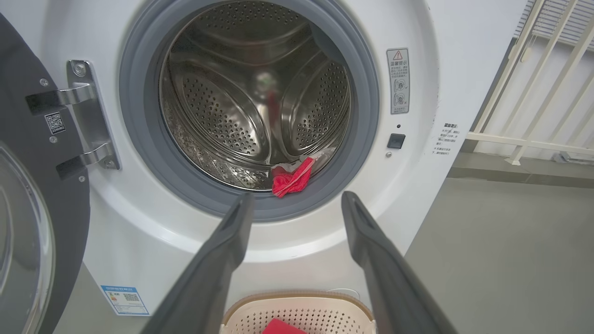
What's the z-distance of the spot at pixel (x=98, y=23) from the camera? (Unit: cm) 22.2 centimeters
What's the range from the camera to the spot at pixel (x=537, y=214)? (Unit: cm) 101.9 centimeters
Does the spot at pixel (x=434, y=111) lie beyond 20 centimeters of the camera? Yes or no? Yes
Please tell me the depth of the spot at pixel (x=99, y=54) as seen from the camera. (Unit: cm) 23.7 centimeters
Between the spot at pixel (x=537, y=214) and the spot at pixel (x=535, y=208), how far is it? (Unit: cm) 6.3 centimeters
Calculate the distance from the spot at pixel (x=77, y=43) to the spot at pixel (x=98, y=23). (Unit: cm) 3.3 centimeters
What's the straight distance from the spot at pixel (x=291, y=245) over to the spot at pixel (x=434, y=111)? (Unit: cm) 31.0 centimeters
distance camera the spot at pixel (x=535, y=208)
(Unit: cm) 106.3 centimeters
